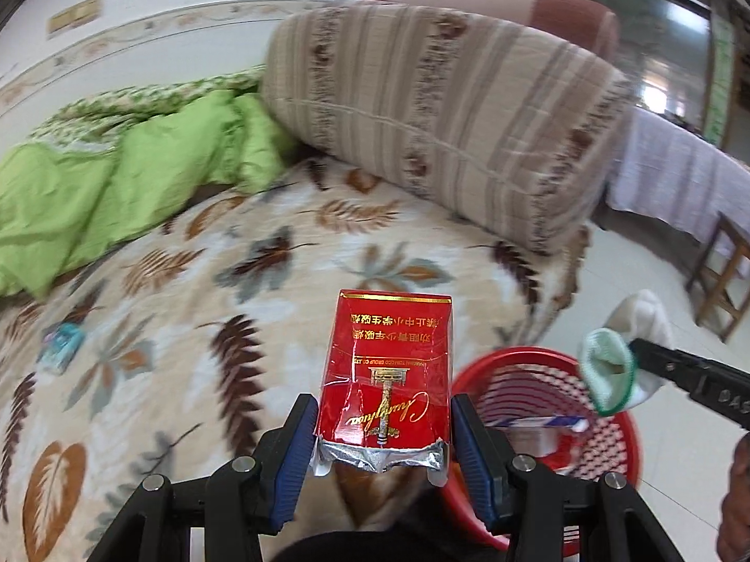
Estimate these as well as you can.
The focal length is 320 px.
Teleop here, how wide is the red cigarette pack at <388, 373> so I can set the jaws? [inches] About 1.9 inches.
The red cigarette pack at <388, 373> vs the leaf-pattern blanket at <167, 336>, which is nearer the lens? It's the red cigarette pack.
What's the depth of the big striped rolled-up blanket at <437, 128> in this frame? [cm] 43.5 centimeters from the camera.
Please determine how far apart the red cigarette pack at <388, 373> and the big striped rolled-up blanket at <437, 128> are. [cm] Close to 45.6 centimeters.
